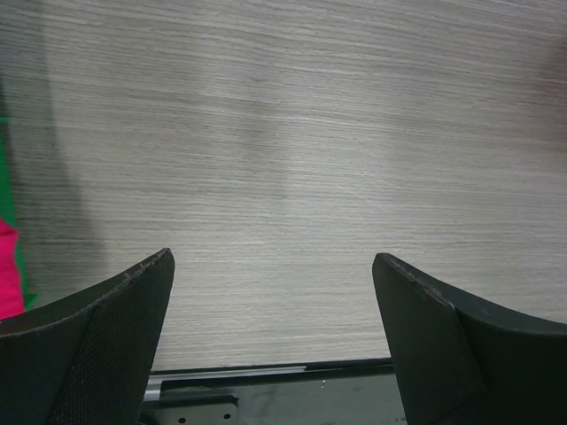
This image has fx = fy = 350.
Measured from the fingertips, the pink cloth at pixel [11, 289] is 6.0 inches away.
